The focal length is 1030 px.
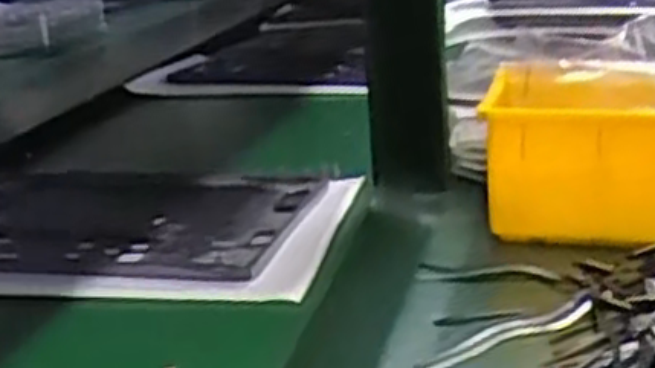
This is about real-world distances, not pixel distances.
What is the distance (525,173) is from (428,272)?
0.241ft

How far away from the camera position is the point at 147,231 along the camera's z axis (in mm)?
606

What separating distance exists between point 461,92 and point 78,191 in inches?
10.13

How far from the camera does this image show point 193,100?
3.222 feet

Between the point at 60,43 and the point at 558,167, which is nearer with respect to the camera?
the point at 558,167

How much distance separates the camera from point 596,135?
51.7cm

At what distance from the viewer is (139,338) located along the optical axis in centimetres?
48.1

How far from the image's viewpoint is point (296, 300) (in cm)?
50.3

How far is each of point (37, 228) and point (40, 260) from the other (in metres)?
0.068

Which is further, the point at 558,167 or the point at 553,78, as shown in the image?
the point at 553,78

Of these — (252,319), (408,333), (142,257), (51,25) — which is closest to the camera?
(408,333)

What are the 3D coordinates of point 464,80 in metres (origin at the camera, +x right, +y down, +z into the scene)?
(0.084, -0.064, 0.641)

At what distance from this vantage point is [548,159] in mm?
525

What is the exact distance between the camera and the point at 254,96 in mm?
980

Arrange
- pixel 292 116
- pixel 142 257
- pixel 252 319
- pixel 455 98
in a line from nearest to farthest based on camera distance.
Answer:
pixel 252 319
pixel 142 257
pixel 455 98
pixel 292 116

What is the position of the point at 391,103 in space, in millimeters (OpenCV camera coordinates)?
(41, -52, 671)

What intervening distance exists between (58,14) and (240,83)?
429 millimetres

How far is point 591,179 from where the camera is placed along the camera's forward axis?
0.527 metres

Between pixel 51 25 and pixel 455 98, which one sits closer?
pixel 455 98

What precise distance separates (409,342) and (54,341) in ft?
0.549

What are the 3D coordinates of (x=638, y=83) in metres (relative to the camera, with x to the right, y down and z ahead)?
(0.168, -0.055, 0.569)

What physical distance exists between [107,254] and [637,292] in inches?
11.03

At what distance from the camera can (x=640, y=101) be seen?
59.0 cm
